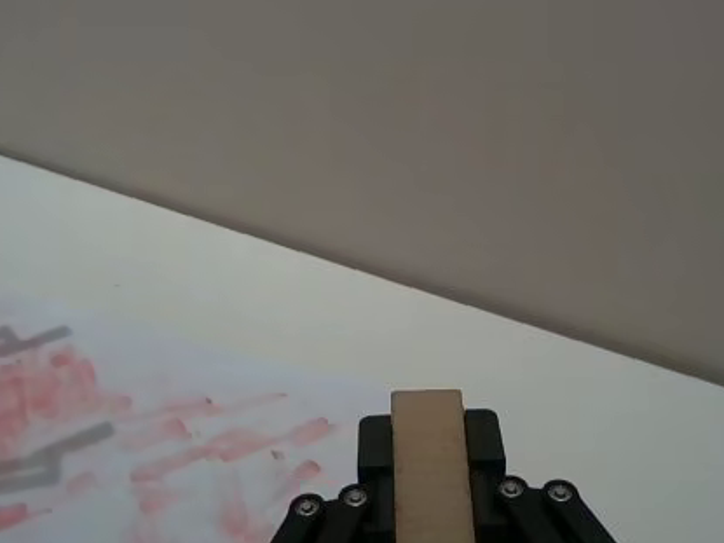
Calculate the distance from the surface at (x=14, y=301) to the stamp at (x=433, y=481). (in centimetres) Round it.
~36 cm
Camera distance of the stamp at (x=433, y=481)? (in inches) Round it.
6 in from the camera.
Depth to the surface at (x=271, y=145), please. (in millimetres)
Maybe 472 mm.
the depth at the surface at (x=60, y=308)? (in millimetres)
I'd estimate 425 mm.
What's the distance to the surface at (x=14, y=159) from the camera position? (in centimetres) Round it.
63 cm or so.
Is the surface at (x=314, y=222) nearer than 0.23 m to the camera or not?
no
